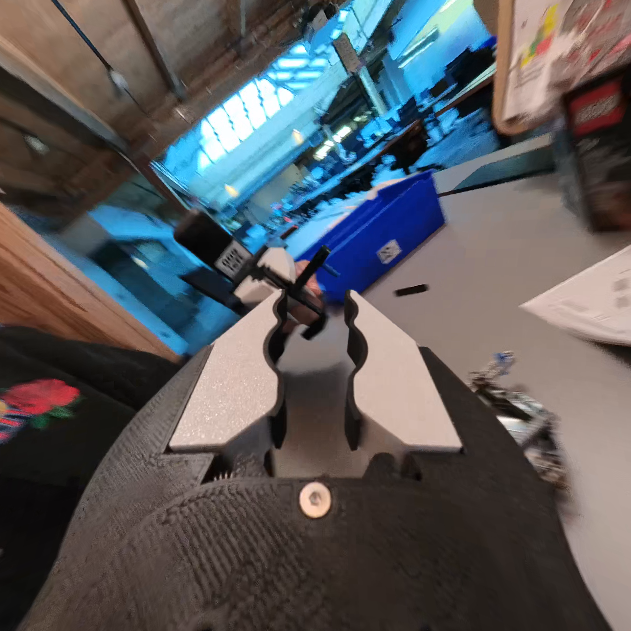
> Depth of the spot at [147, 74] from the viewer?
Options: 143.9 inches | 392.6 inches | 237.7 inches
143.9 inches
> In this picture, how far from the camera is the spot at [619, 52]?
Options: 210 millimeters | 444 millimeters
210 millimeters
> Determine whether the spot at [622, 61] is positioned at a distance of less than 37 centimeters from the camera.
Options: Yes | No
Yes
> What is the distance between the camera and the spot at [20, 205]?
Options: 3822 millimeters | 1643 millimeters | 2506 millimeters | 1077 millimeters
3822 millimeters
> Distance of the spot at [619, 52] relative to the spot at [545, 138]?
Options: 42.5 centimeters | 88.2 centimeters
42.5 centimeters
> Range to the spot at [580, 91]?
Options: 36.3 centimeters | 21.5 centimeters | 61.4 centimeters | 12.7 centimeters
21.5 centimeters
